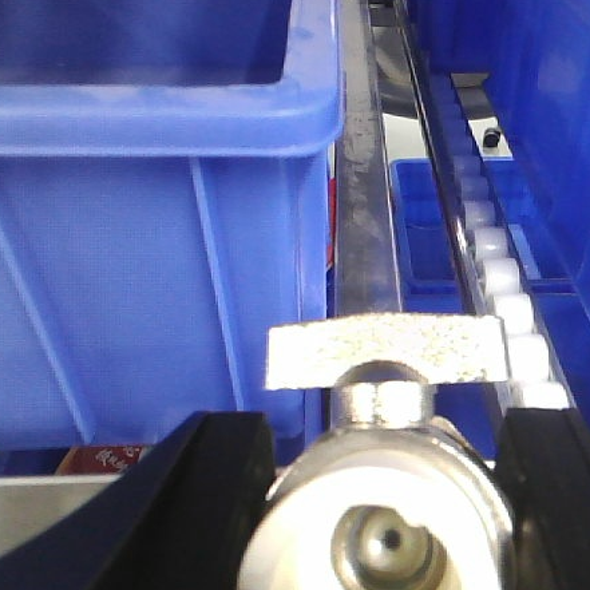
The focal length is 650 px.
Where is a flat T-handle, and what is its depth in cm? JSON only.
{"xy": [387, 351], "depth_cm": 10.3}
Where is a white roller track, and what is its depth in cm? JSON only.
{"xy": [497, 273], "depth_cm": 40.7}
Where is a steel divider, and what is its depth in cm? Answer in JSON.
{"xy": [364, 213], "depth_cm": 40.5}
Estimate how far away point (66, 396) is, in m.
0.264
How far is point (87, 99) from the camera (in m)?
0.183
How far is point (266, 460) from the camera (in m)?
0.104
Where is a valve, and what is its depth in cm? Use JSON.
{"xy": [383, 521], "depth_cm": 9.3}
